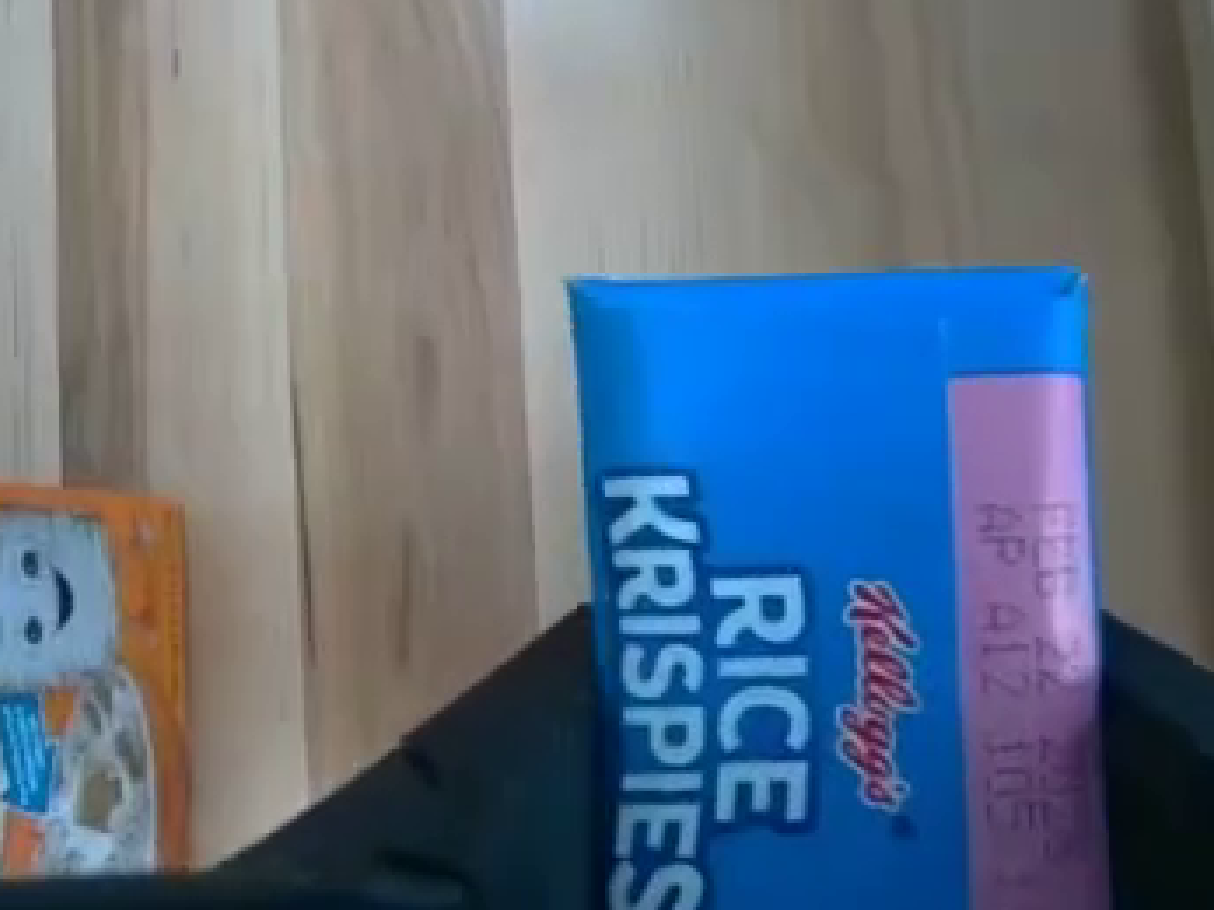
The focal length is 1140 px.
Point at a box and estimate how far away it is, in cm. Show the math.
Position in the image: (837, 418)
Endpoints: (601, 689), (1098, 673)
Span in the image = √((1098 - 601)² + (689 - 673)²) = 497 px
True span ≈ 3.8 cm
Depth = focal length × true span / span in the image = 1140 × 3.8 / 497 = 8.7 cm
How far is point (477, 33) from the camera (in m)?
0.218
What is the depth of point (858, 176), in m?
0.216
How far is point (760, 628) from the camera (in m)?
0.086
